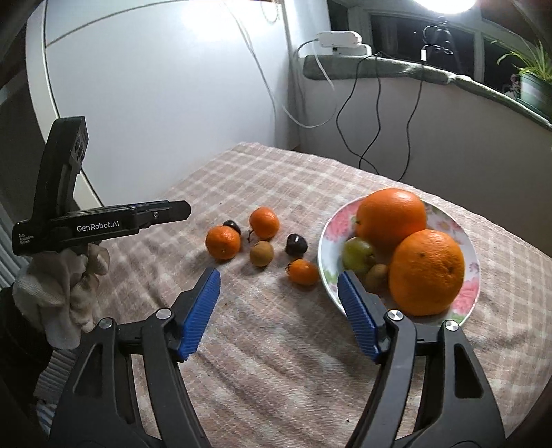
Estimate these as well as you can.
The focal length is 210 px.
Operator: If you packed items into a bag while scanning the picture left to right, would the small orange fruit at 223,241 go in after the green fruit at 357,255?
[A] no
[B] yes
Robot: [A]
Operator: Which way does the green fruit at 357,255 slide in the picture if it's pulled away from the yellow-green fruit at 261,254, left or right?
[A] left
[B] right
Robot: [B]
